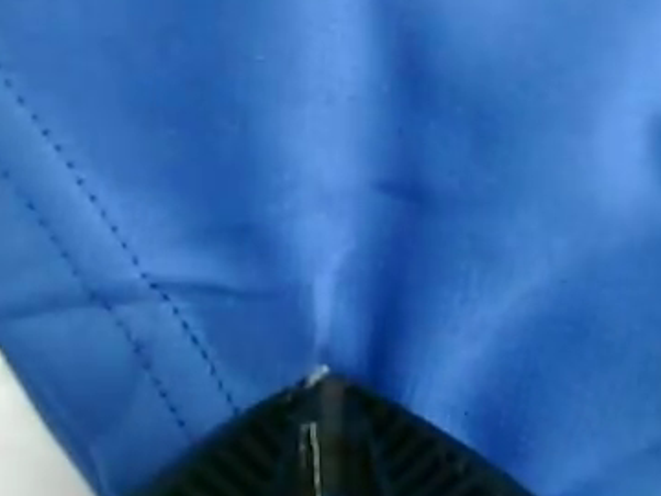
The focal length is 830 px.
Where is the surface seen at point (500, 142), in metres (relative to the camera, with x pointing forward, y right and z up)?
(0.119, 0.024, 0.015)

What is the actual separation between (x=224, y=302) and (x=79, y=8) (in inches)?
1.75

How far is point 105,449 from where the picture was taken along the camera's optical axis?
125mm

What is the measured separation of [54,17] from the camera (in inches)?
4.45

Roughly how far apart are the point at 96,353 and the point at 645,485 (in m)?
0.09

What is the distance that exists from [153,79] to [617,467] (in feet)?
0.30

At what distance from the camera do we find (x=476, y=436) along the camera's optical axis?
0.423 feet

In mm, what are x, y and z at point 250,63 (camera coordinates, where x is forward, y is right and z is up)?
(115, -11, 25)

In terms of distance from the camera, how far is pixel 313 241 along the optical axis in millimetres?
122

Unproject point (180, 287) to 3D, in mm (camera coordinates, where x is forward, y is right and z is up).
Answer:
(123, -22, -6)

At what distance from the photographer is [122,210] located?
4.70 inches

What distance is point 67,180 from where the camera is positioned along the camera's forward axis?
11.8 centimetres

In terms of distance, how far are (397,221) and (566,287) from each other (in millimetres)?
28

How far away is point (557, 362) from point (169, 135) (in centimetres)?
6.7

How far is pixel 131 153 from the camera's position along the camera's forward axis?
118 mm

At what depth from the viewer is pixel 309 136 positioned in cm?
11.8

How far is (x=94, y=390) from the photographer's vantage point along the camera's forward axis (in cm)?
12.3
